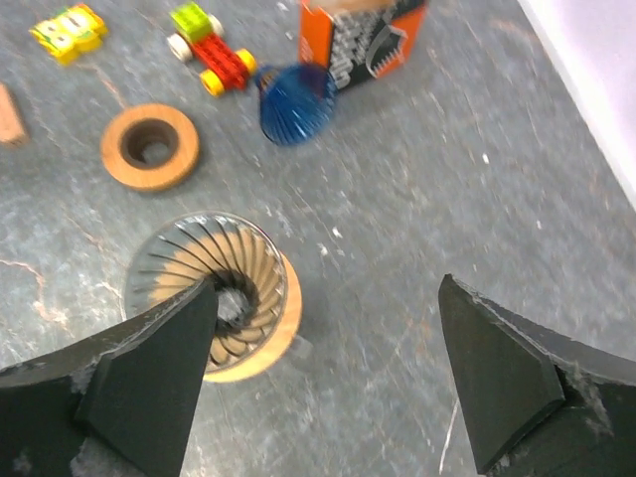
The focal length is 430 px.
Compute the depth of point (x=246, y=164) in camera coordinates. No need to be exact. Roughly 49 cm
Depth to point (x=137, y=354), please. No need to be exact. Roughly 9 cm
Along the viewing direction, how far away is point (x=189, y=257)? No need to be exact. Roughly 32 cm
How far away from the viewer does point (x=617, y=25) sit? No need to be exact. Roughly 49 cm
